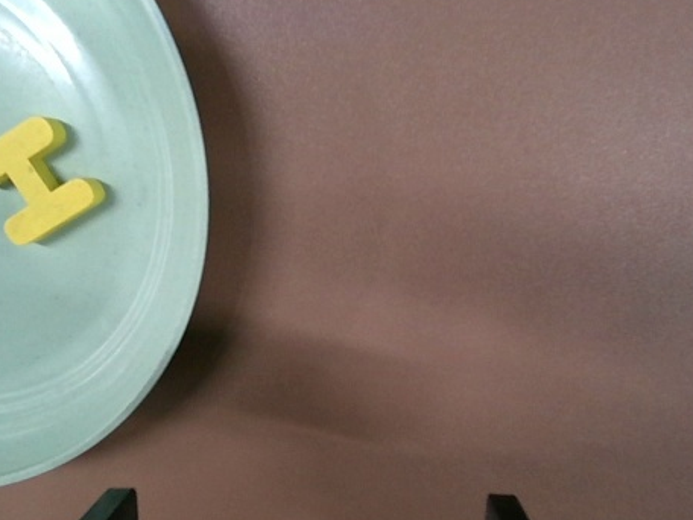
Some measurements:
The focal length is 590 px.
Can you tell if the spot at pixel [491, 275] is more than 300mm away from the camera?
No
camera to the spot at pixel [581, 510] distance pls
About 203mm
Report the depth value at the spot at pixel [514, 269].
About 186mm
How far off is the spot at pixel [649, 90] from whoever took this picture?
About 173mm
